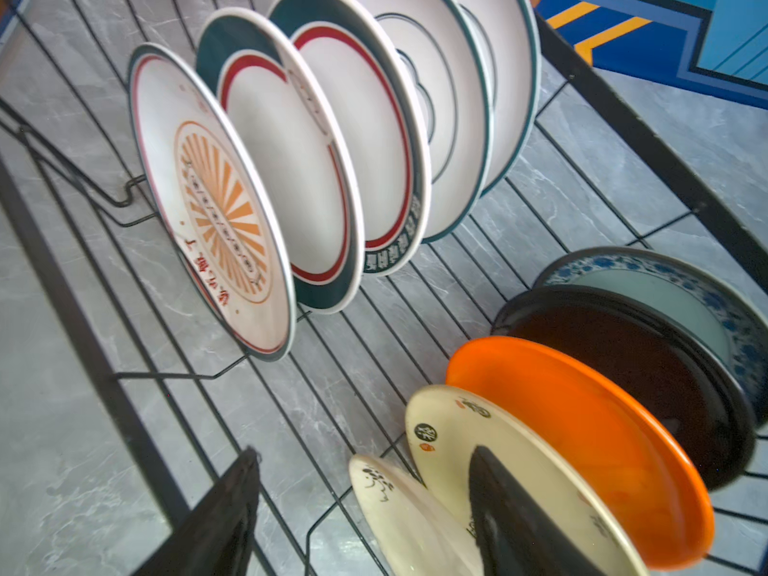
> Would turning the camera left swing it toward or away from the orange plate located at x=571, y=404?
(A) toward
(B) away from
(B) away from
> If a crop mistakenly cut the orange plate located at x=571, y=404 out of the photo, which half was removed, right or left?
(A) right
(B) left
(A) right
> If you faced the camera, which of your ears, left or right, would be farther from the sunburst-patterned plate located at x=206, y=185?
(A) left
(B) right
(A) left
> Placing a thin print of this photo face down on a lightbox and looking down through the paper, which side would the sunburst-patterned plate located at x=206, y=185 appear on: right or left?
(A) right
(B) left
(A) right
